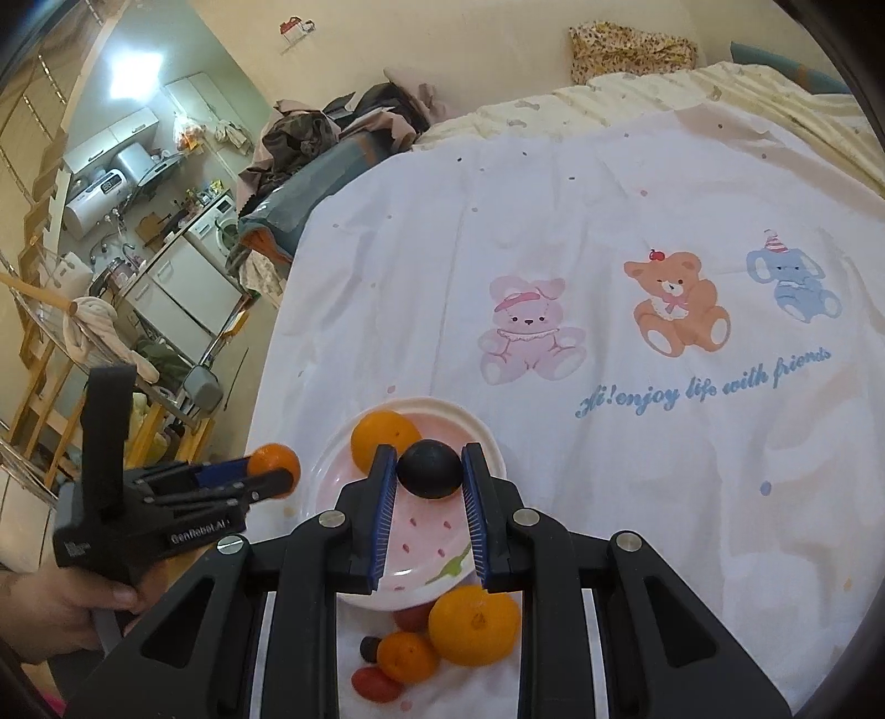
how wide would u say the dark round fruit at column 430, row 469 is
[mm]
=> roughly 23 mm
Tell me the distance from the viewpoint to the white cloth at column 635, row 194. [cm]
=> roughly 36.4 cm
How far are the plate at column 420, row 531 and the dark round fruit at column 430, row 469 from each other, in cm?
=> roughly 18.3 cm
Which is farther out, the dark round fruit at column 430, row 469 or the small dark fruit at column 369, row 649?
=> the small dark fruit
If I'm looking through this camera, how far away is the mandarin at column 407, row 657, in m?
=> roughly 0.171 m
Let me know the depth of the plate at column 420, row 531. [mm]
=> roughly 265 mm
